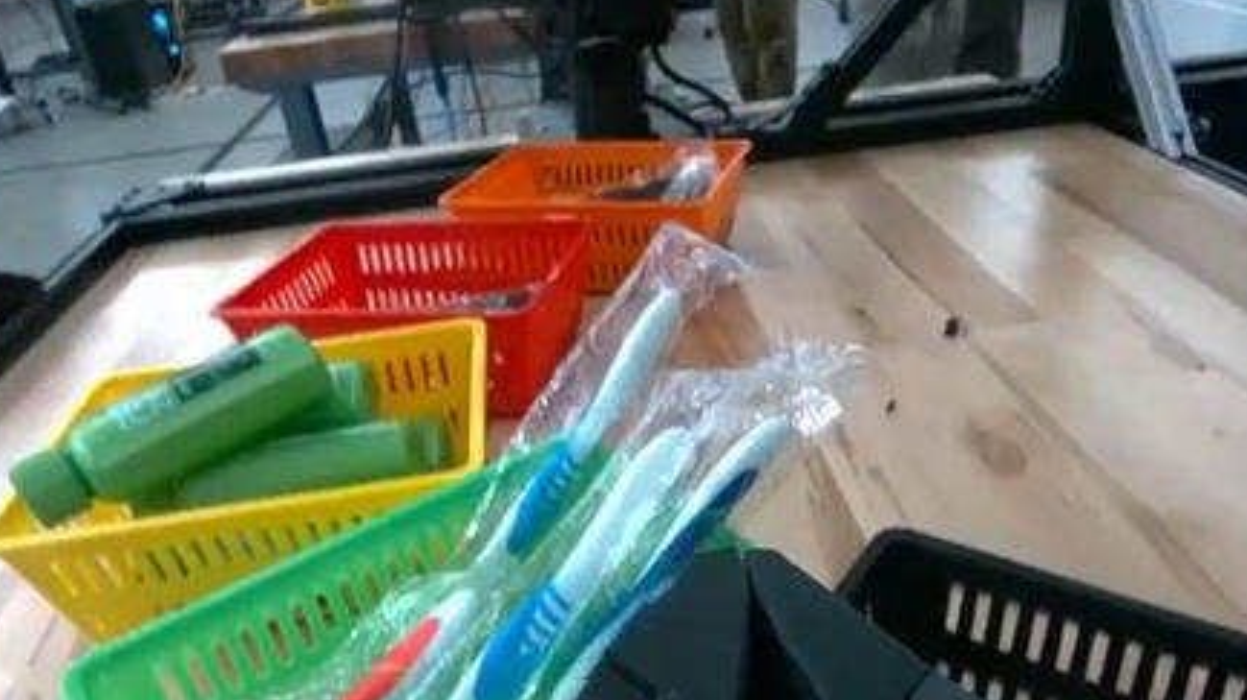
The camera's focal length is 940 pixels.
Question: What's the distance between the green bottle at <203, 413> and the yellow basket at <113, 566>?
Answer: 56 millimetres

Question: Tell me if the green bottle at <203, 413> is wider than 13 millimetres. (yes/no)
Answer: Yes

Question: Guess the length of the green bottle at <203, 413>.
Answer: 102 millimetres

